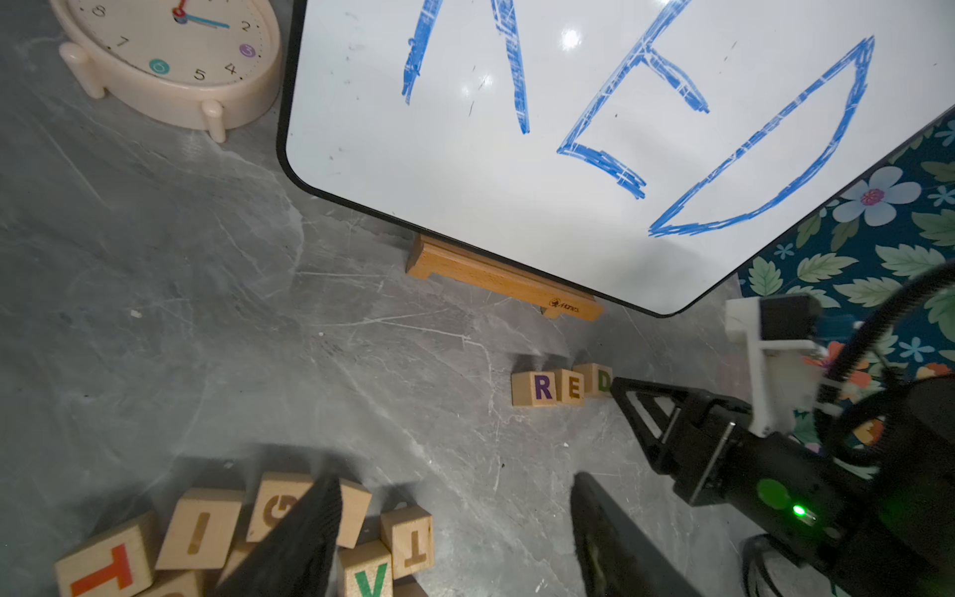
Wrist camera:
Q1. hey which is nearer the gripper tips, the small cream clock or the wooden stand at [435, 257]?
A1. The wooden stand

